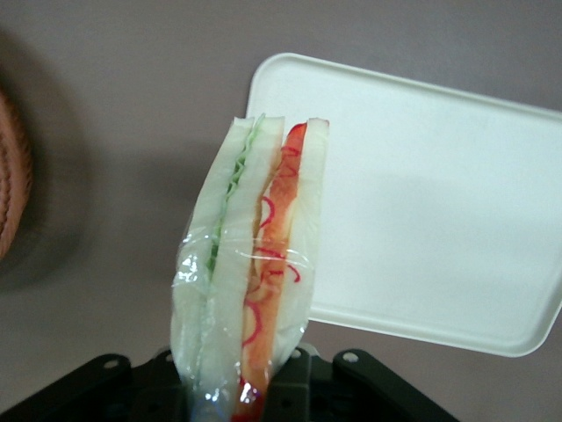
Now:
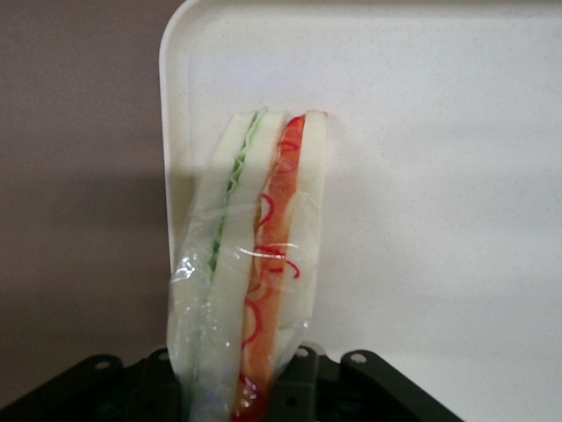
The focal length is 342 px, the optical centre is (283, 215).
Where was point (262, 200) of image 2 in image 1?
moved
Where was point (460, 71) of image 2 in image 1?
[400, 116]
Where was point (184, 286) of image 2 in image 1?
moved
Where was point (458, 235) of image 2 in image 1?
[387, 199]
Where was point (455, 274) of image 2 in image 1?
[382, 220]
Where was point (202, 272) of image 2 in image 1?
moved
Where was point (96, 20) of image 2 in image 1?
[218, 52]
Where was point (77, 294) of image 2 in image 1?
[169, 203]
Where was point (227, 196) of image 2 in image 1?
moved
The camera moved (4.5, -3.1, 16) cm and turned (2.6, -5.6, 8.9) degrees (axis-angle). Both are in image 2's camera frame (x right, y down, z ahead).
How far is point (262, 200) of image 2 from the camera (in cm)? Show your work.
Match in image 1: it moved, so can't triangulate
Depth by eye ≈ 12.8 cm
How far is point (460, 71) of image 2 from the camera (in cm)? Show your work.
Match in image 1: (400, 116)
Lens distortion: small
Corrected for the turn = (400, 116) rotated by (-2.6, 5.6, -8.9) degrees = (421, 109)
Parallax in x = 421 − 460 = -39 px
Pixels from centre = 421 − 283 = 138 px
Depth = (focal length × move right − pixels from centre × move ahead) ÷ parallax = (342 × 4.5 − 138 × 16) ÷ (-39) = (1539 − 2208) ÷ (-39) = -669 ÷ (-39) = 17.2 cm
